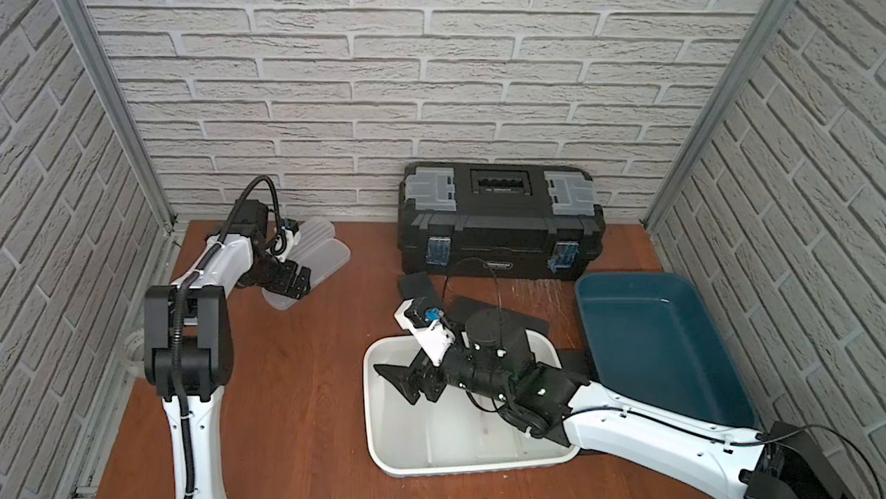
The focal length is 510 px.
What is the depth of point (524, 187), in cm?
105.0
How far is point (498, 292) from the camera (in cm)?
110.7
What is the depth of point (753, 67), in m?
0.93
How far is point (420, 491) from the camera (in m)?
0.84
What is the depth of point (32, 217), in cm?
79.2
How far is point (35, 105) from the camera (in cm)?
79.6
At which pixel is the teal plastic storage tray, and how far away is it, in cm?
(661, 346), 105.0 cm
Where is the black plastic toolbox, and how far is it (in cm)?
(468, 219), 99.6 cm
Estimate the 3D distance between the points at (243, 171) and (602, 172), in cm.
82.7
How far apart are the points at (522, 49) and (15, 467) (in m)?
1.09
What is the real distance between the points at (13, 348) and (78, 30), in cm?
54.7
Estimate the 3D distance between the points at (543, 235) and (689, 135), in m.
0.41
